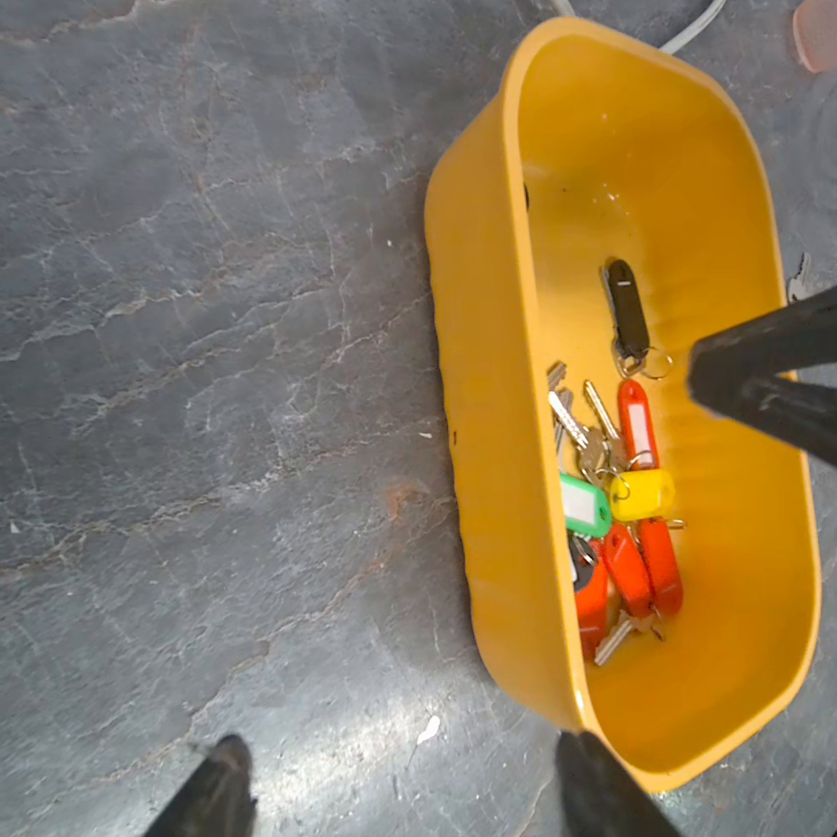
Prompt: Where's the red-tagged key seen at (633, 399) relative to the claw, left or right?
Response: Right

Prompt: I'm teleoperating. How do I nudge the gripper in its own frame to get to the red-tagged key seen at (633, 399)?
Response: Right 4.6 inches / down 1.1 inches / forward 8.0 inches

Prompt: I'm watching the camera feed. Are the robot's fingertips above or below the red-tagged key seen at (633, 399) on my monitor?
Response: Below

